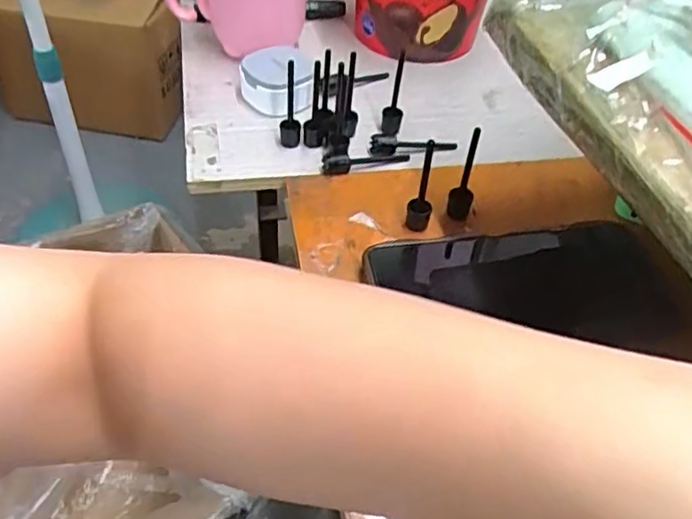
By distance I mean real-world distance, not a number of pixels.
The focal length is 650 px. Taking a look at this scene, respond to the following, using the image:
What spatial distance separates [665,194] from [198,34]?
0.425 m

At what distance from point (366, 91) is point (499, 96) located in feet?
0.350

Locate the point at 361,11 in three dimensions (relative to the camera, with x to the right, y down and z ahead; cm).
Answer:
(1.3, -21.0, 55.1)

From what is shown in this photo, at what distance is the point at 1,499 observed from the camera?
938mm

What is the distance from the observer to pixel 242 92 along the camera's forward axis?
482 mm

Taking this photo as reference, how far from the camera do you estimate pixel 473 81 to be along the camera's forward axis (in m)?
0.528

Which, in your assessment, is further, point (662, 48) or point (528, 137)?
point (528, 137)

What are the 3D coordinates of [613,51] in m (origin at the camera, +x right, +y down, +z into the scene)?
(0.114, -0.089, 0.279)

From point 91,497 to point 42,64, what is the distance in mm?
674

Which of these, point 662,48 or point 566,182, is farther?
point 566,182

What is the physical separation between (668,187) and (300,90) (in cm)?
28.9

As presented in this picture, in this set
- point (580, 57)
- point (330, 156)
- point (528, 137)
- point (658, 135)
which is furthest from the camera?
point (528, 137)

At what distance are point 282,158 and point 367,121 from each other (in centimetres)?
8.4

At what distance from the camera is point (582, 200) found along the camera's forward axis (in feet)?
1.392

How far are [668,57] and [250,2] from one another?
1.171ft

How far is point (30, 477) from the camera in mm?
941

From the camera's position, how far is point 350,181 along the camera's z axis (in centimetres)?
42.4

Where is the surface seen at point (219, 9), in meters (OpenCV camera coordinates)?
(-0.104, -0.206, 0.530)

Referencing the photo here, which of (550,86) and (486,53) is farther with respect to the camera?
(486,53)

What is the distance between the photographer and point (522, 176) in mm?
435

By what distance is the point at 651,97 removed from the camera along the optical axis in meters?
0.261

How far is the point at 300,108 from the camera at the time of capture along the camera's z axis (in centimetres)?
47.6

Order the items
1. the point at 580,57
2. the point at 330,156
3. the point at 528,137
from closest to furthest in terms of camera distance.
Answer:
the point at 580,57 → the point at 330,156 → the point at 528,137
